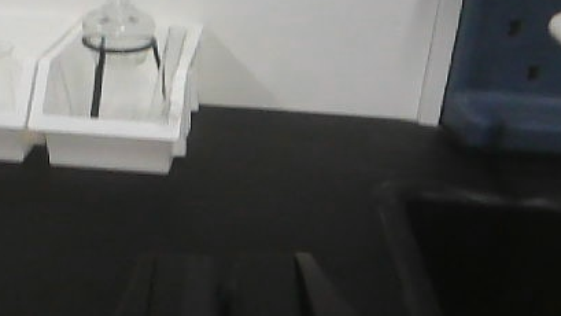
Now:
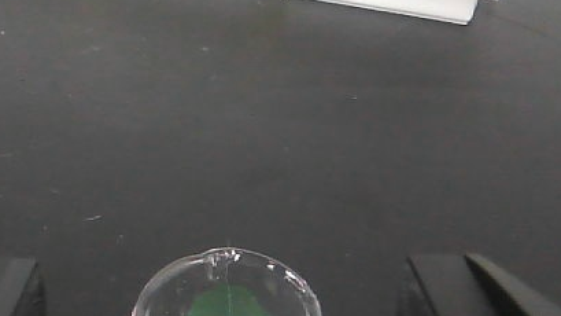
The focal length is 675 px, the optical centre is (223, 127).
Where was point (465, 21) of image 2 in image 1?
[166, 173]
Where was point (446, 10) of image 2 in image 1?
[153, 167]
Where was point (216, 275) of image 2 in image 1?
out of view
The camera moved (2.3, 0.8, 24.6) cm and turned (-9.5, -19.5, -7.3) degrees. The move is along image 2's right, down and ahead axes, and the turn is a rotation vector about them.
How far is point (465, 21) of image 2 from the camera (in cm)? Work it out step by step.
Same point in image 1: (166, 173)
Lens distortion: small
With the camera's turn undone = (166, 173) rotated by (9.5, 19.5, 7.3) degrees = (402, 67)
Disparity in x = 402 − 465 = -63 px
Pixels from centre = 402 − 223 = 179 px
Depth = (focal length × move right − pixels from centre × move ahead) / disparity = (675 × 2.3 − 179 × 24.6) / (-63) = (1552.5 − 4403.4) / (-63) = -2850.9 / (-63) = 45.3 cm
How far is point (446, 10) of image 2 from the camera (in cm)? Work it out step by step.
Same point in image 1: (153, 167)
Lens distortion: small
With the camera's turn undone = (153, 167) rotated by (9.5, 19.5, 7.3) degrees = (389, 59)
Disparity in x = 389 − 446 = -57 px
Pixels from centre = 389 − 223 = 166 px
Depth = (focal length × move right − pixels from centre × move ahead) / disparity = (675 × 2.3 − 166 × 24.6) / (-57) = (1552.5 − 4083.6) / (-57) = -2531.1 / (-57) = 44.4 cm
